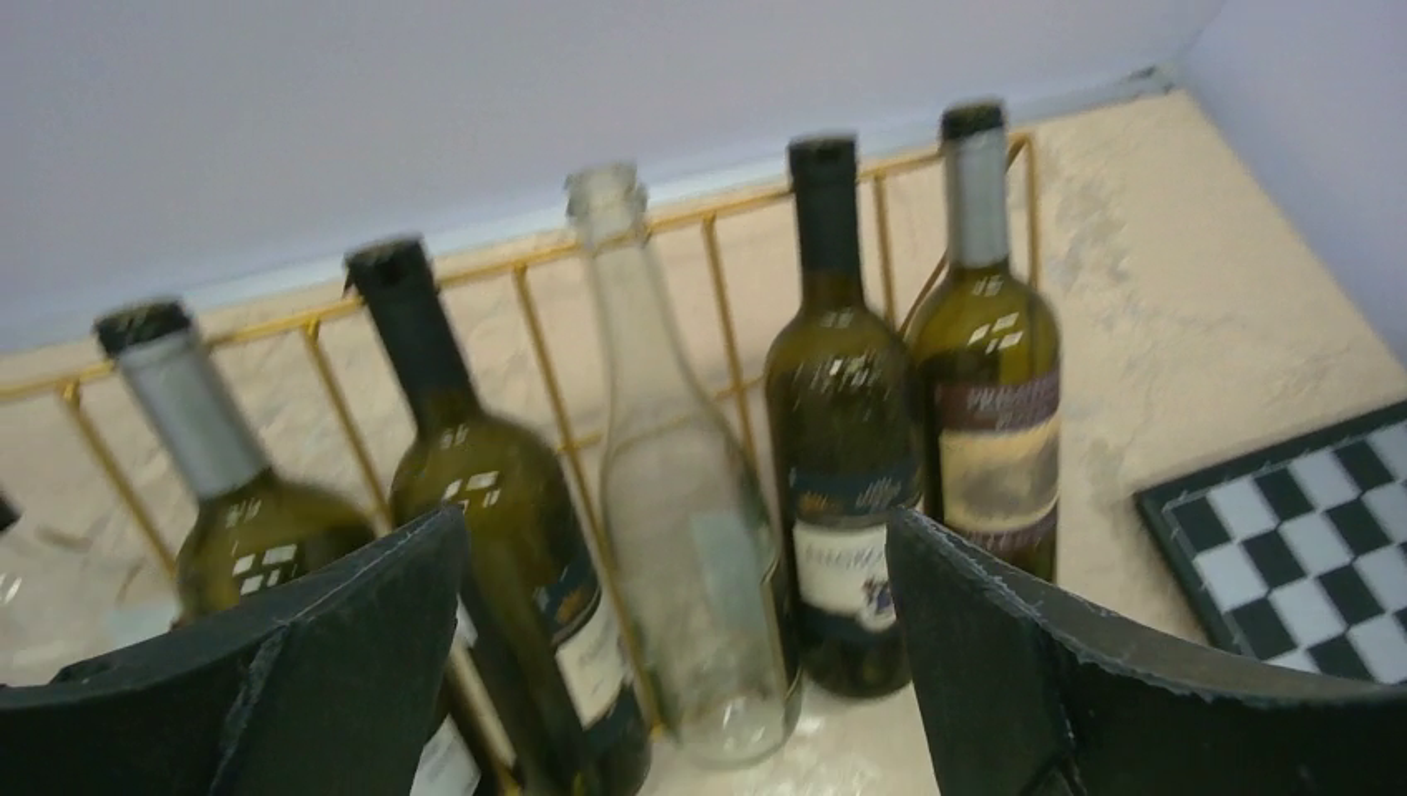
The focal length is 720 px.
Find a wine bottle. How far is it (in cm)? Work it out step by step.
Pixel: (837, 377)
Endpoints: (769, 423), (915, 411)
Size in the image = sqrt((915 - 769)**2 + (423 - 411)**2) = 146 px
True size ~ 6.9 cm
Distance = focal length * true size / size in the image = 720 * 6.9 / 146 = 34.0 cm
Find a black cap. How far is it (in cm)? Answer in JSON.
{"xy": [133, 324], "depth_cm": 23.6}
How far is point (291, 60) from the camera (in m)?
0.41
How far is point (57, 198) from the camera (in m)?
0.44
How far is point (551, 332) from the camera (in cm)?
51.7
